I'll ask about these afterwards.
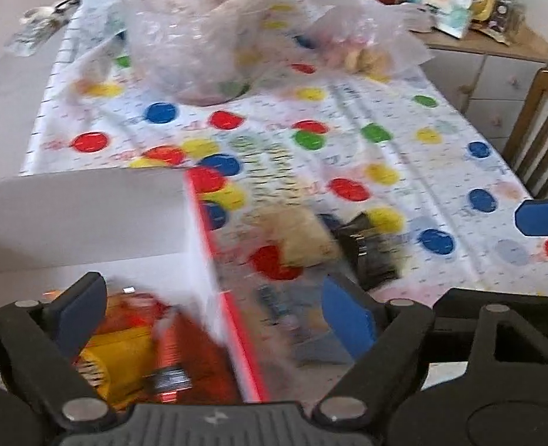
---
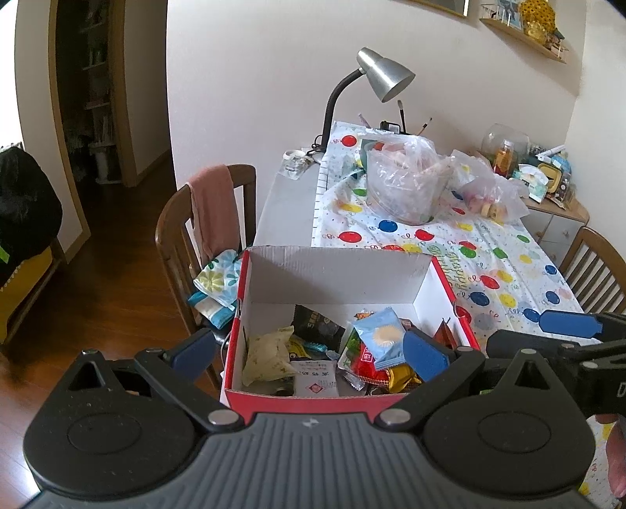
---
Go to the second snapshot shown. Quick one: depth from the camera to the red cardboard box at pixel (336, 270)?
42.4 centimeters

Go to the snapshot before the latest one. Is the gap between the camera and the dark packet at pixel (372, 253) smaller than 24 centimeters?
No

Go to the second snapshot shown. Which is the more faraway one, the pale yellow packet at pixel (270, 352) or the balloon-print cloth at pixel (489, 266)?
The balloon-print cloth

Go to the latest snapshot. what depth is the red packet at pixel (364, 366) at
33.7 centimeters

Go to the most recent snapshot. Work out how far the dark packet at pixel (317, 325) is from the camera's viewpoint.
38.7 centimeters

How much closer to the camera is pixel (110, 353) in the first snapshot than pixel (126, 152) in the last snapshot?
184.6 centimeters

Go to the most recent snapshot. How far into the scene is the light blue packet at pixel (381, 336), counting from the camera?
33.3 centimeters

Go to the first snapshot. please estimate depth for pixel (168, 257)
40.6 centimeters

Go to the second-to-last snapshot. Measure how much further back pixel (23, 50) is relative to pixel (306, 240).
23.6 centimeters

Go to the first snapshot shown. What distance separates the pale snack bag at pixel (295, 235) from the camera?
40.5 centimeters

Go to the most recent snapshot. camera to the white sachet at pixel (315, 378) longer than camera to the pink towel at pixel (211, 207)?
No

